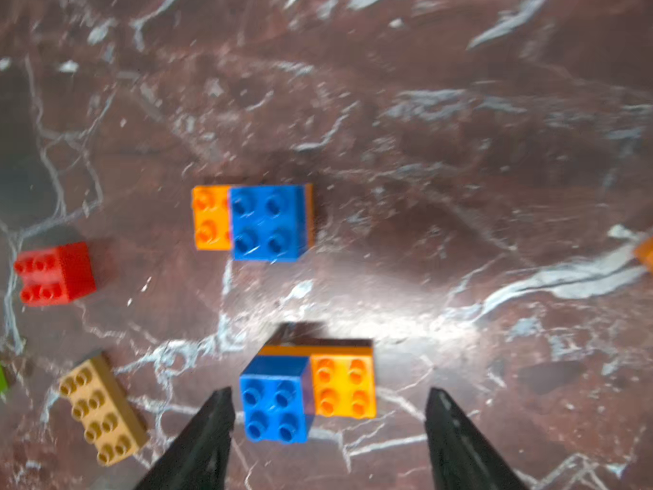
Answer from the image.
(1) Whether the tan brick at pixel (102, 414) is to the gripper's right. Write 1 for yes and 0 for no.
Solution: 0
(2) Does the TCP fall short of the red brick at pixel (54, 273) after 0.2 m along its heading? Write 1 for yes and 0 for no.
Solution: 0
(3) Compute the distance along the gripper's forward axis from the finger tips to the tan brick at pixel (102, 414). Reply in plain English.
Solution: It's 0.072 m.
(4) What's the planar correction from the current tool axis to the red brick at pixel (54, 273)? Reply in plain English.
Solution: It's 0.163 m to the left and 0.024 m down in the gripper's frame.
